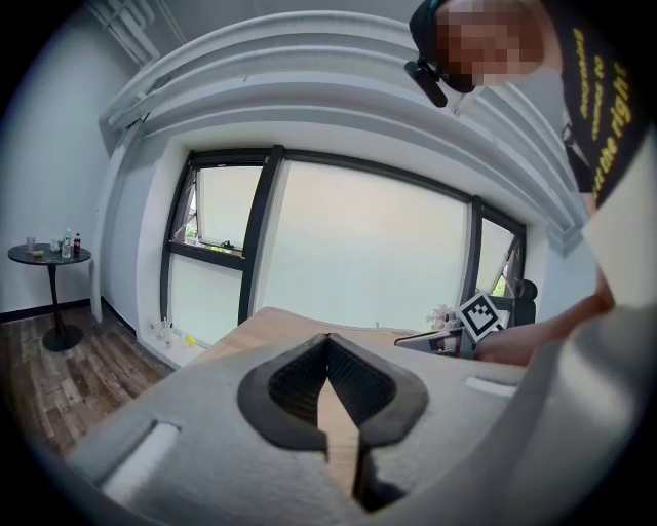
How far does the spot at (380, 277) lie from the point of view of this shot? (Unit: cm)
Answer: 106.8 centimeters
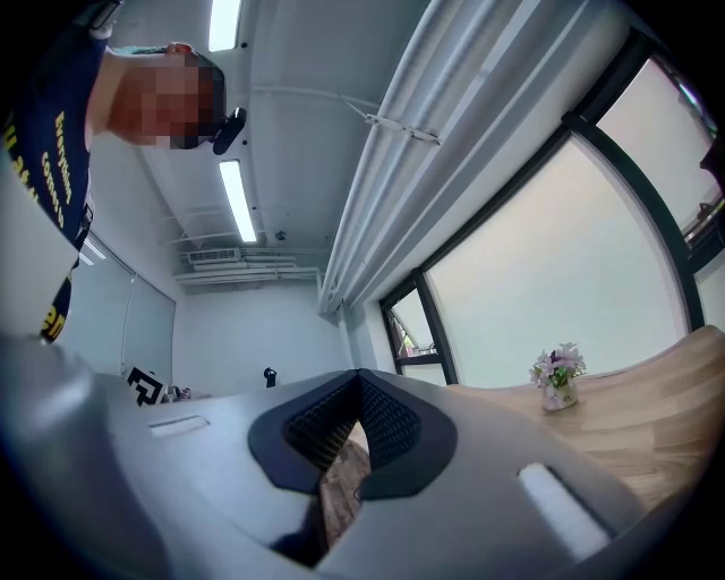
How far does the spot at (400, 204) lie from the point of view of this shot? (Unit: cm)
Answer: 117.3 centimeters
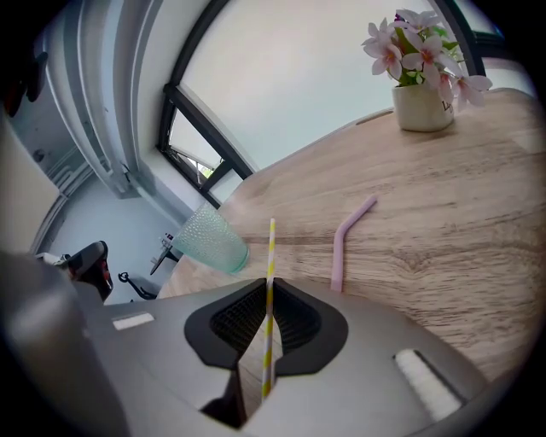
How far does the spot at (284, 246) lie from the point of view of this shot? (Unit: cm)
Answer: 16.1 centimeters
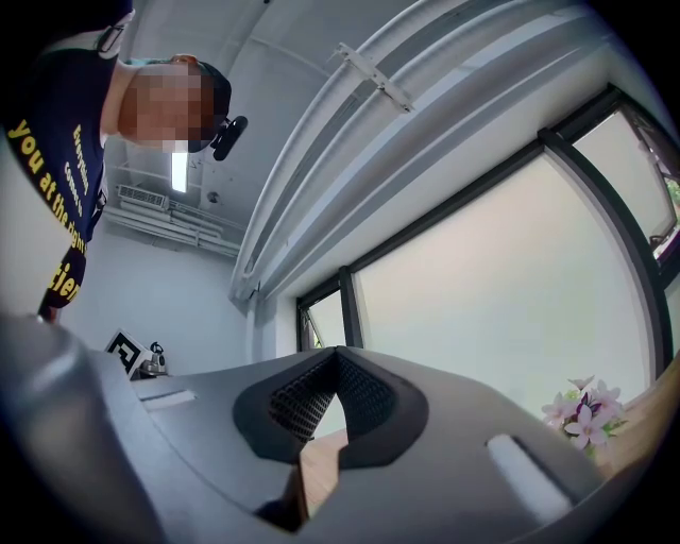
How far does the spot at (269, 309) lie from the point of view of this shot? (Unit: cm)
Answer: 205.6 centimeters
